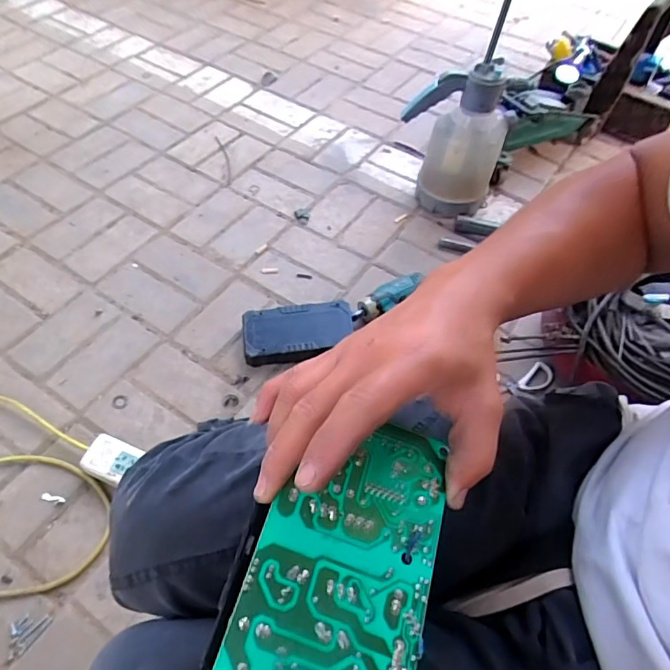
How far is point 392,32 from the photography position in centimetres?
159.1

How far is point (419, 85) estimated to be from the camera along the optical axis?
1462mm

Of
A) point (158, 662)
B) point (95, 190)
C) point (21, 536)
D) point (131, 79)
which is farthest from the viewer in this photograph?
point (131, 79)

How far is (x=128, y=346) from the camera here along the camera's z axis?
822 mm

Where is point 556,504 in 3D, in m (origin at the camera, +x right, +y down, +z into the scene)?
(0.158, 0.125, 0.360)

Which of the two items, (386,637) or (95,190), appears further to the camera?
(95,190)

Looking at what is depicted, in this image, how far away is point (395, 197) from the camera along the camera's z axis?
1151 millimetres

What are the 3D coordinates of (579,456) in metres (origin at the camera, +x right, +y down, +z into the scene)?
(0.178, 0.092, 0.373)

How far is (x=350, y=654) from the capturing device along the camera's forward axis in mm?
206

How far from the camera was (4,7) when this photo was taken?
144.2cm

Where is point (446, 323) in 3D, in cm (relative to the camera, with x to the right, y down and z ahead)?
(5.8, -0.5, 26.7)

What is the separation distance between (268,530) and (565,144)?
138.6 centimetres

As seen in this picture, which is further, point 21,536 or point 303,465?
point 21,536

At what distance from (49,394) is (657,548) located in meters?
0.796

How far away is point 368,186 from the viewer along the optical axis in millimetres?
1162

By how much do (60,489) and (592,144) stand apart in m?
1.458

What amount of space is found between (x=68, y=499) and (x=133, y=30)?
142.0cm

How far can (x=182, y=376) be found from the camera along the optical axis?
2.628ft

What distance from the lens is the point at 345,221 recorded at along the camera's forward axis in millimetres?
1090

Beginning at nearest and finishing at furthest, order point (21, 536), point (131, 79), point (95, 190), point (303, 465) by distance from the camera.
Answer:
point (303, 465) → point (21, 536) → point (95, 190) → point (131, 79)

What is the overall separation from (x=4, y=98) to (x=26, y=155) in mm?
236

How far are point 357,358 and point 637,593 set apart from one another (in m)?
0.208

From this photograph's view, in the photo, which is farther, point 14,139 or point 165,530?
point 14,139
